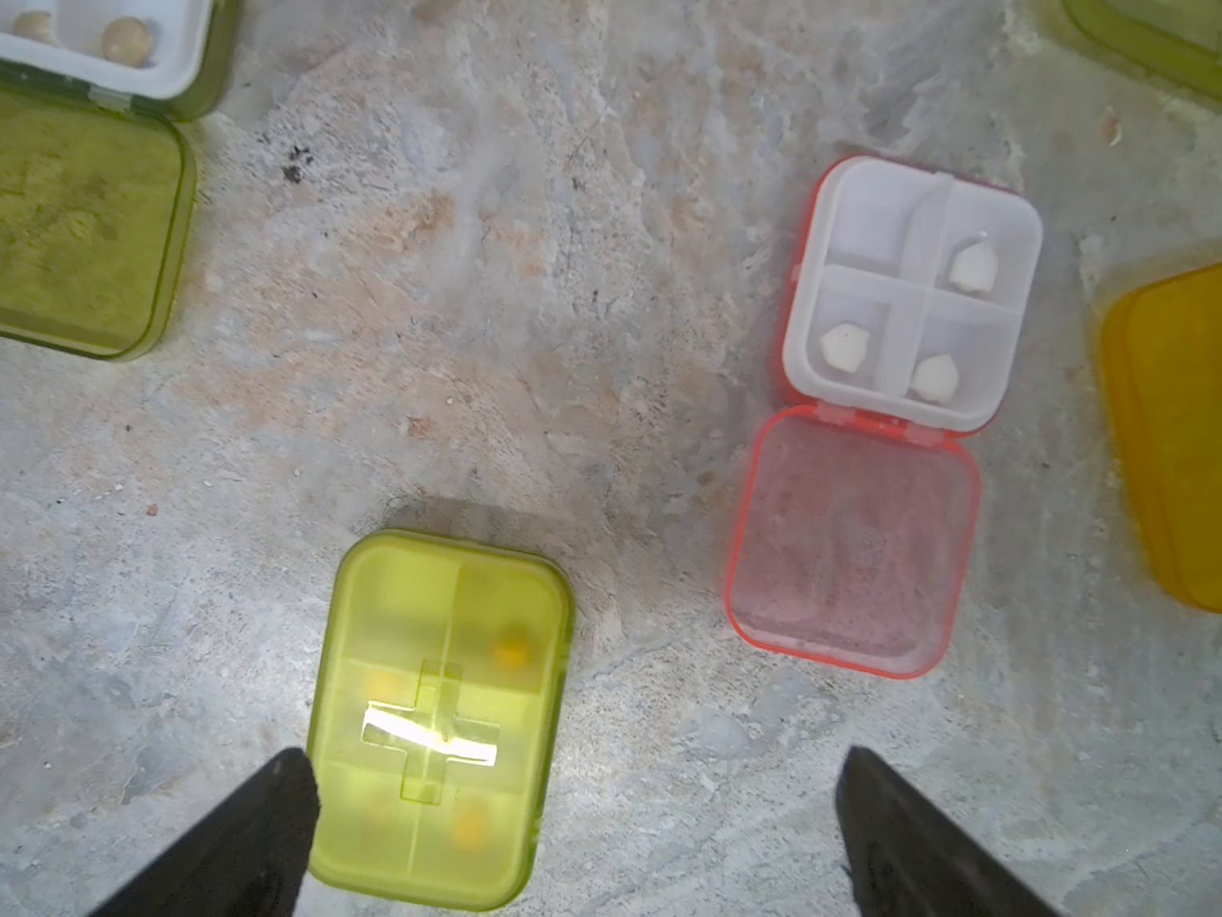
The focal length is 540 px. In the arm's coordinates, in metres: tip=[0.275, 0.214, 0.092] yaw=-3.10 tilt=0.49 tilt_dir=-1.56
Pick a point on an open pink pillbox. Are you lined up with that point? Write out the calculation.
Open pink pillbox: pixel (897, 302)
Going straight down, the gripper lands at: (566, 657)
Offset right in the picture ≈ 0.101 m
Offset up in the picture ≈ 0.099 m
Picture right, in the arm's axes = (cos(yaw), sin(yaw)) = (cos(-3.10), sin(-3.10)) = (-0.999, -0.042)
Picture up, in the arm's axes = (-sin(yaw), cos(yaw)) = (0.042, -0.999)
Move = offset right × picture right + offset up × picture up = 0.101 × (-0.999, -0.042) + 0.099 × (0.042, -0.999) = (-0.097, -0.103) m
New position = tip + move = (0.275, 0.214) + (-0.097, -0.103) = (0.178, 0.111) m
Distance to move = √((-0.097)² + (-0.103)²) = 0.141 m
Lined up (within 0.02 m)? 0.141 ≥ 0.02, so no
